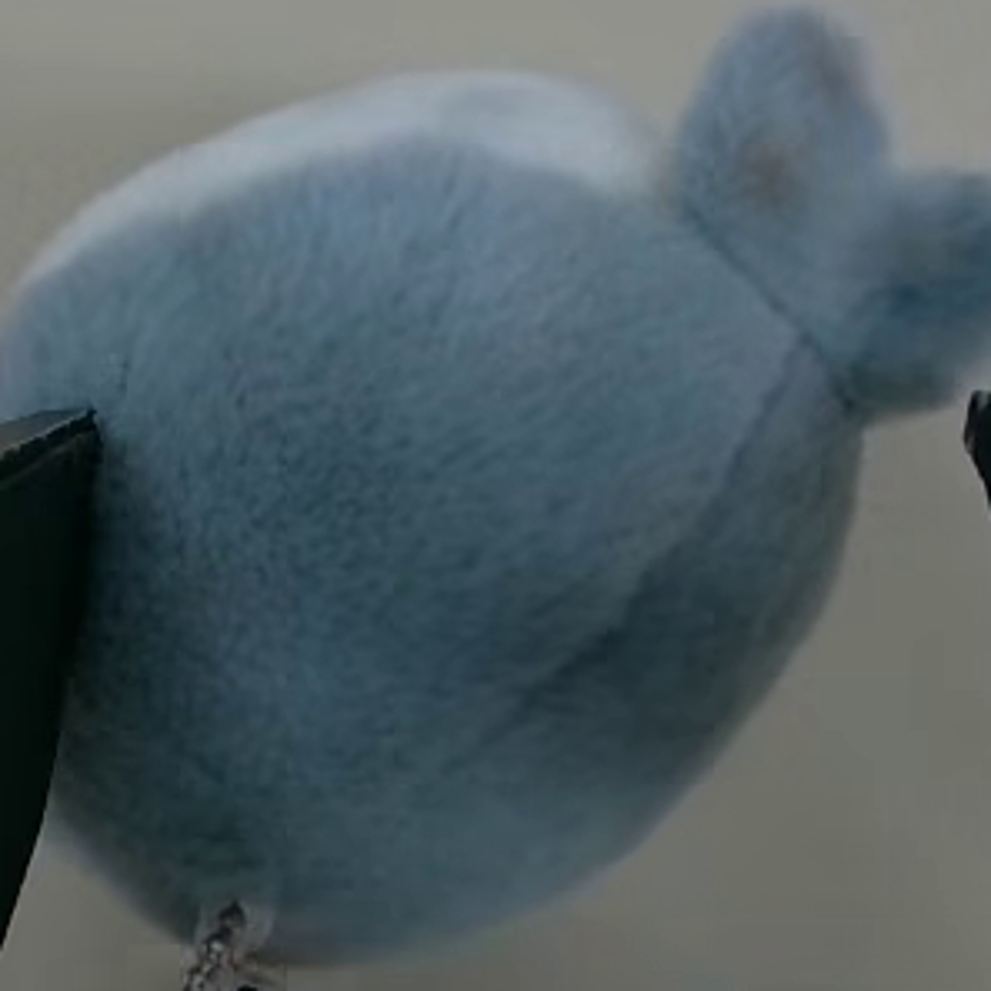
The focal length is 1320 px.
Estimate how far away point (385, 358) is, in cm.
9.1
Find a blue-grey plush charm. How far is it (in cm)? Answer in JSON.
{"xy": [428, 508], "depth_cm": 9.0}
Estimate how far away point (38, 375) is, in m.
0.099
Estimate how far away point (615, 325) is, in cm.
9.1
